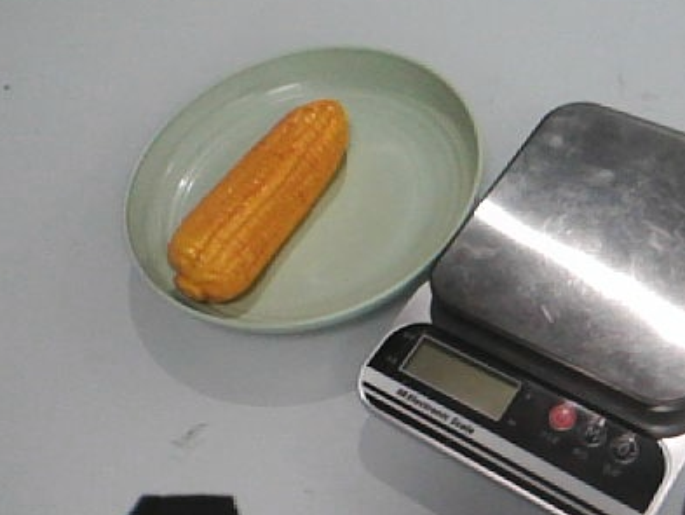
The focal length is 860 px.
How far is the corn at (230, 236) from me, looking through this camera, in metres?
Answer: 0.427 m
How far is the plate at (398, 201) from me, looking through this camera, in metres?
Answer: 0.471 m
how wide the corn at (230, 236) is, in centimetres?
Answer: 4.5 cm
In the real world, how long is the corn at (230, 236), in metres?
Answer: 0.133 m
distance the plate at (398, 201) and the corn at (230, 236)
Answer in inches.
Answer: 3.7 in
